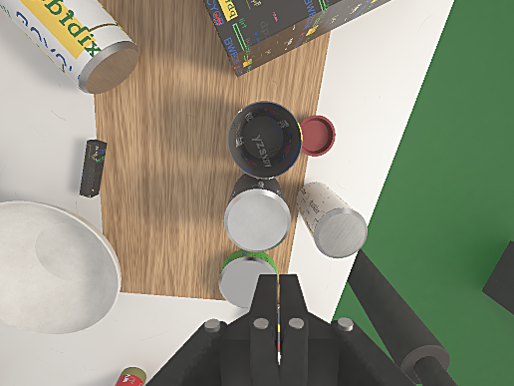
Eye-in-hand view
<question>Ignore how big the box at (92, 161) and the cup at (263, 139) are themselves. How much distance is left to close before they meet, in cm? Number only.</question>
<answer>16.3</answer>
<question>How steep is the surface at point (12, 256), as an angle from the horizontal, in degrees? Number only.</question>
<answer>45</answer>
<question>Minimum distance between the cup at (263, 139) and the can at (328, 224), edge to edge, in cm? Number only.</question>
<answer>4.8</answer>
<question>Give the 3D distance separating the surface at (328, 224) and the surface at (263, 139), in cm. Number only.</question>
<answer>15.5</answer>
